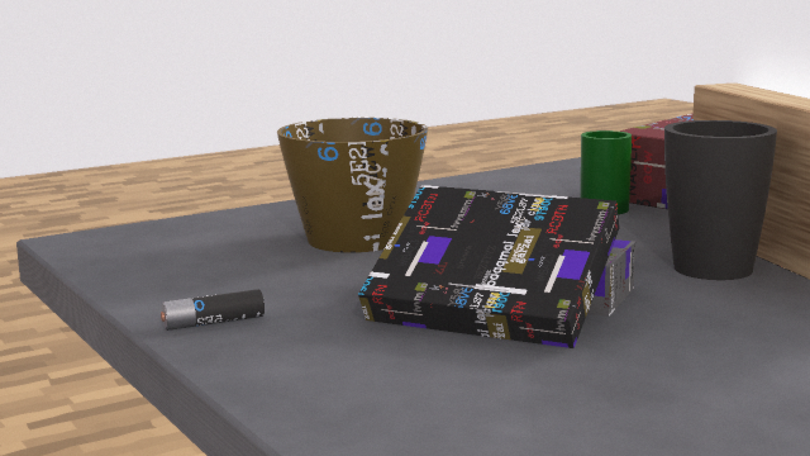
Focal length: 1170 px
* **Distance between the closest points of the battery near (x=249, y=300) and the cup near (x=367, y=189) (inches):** 4.5
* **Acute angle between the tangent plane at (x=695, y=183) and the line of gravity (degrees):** 5
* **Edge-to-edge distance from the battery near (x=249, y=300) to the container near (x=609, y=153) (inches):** 11.3
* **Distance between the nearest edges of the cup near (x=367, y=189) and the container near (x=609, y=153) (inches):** 4.8
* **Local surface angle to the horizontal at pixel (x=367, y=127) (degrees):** 80
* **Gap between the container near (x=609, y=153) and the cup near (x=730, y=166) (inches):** 4.2
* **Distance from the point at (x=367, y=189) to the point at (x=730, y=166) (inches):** 8.3
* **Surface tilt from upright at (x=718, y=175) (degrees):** 4
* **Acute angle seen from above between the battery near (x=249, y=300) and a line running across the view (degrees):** 23
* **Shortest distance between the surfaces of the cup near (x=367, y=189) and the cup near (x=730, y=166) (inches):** 5.7
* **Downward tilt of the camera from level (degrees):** 14
